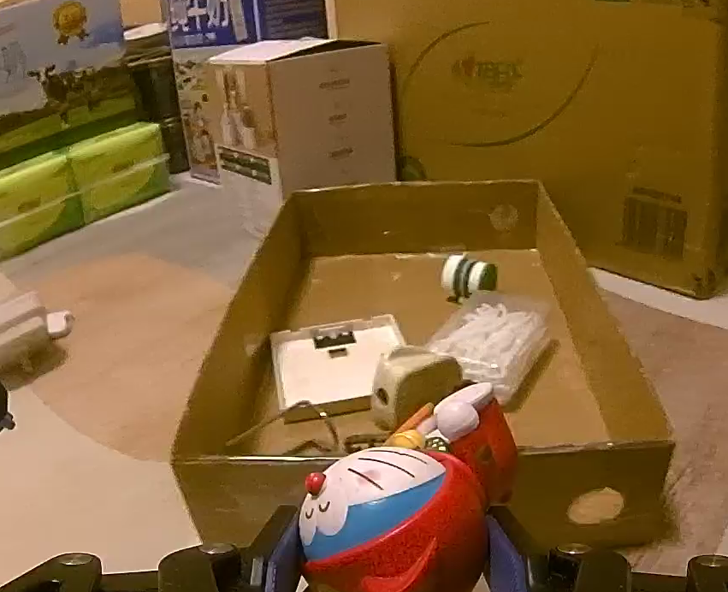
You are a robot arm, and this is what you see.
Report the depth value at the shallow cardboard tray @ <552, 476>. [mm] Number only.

243

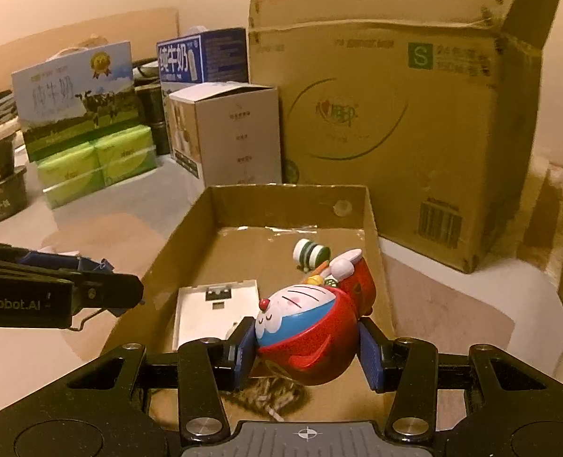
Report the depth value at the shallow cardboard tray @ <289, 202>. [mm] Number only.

464

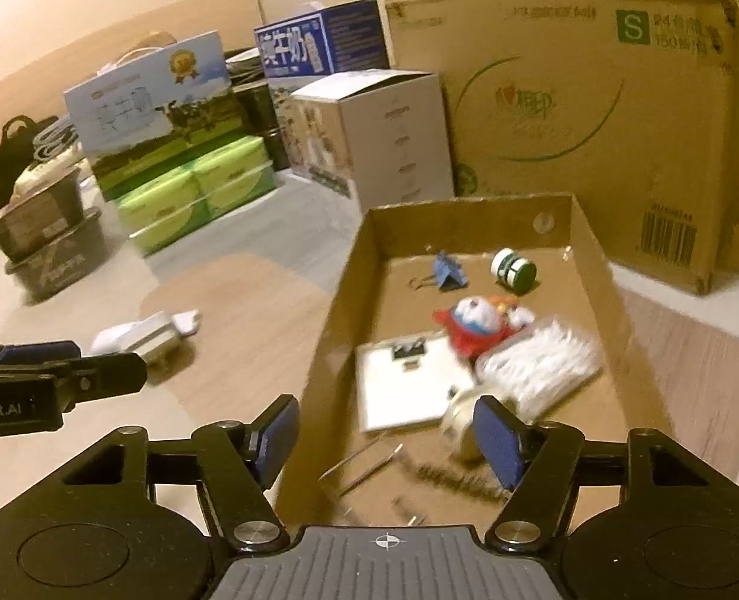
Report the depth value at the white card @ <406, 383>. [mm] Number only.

339

